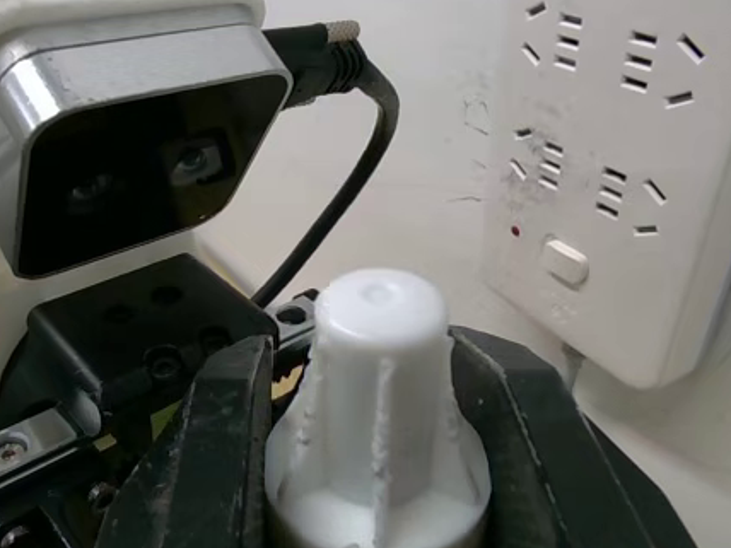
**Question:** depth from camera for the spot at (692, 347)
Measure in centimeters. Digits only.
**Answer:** 22.5

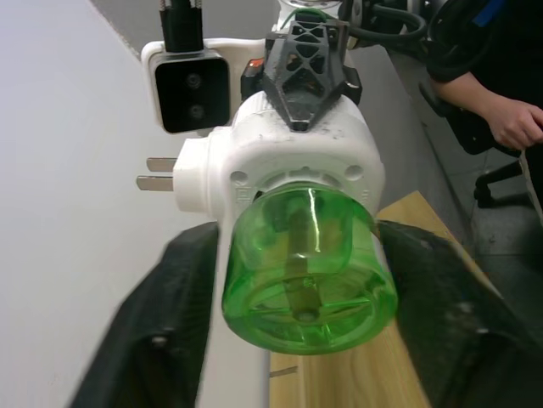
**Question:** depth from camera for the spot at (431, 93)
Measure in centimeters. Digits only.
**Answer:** 82.9

